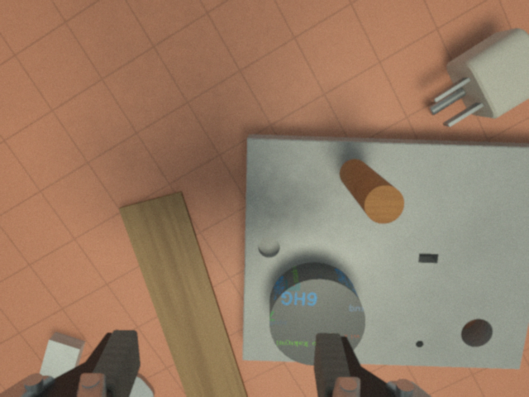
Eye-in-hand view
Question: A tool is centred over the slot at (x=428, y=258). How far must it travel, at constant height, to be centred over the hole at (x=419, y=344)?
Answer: 4.7 cm

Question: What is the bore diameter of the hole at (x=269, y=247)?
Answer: 1.1 cm

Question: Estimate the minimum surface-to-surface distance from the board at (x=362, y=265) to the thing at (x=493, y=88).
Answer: 0.8 cm

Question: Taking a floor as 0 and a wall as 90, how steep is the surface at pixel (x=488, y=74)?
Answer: 0°

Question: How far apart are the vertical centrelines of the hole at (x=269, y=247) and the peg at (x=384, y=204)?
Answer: 5.4 cm

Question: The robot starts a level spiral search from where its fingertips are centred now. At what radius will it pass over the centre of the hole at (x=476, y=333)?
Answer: 12.6 cm

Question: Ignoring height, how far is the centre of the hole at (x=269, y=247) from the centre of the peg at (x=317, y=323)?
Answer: 3.7 cm

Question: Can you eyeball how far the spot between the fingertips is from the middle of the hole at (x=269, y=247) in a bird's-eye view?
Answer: 1.5 cm

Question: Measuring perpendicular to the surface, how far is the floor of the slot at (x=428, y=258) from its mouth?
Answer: 0.9 cm

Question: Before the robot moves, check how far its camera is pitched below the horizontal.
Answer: 76°

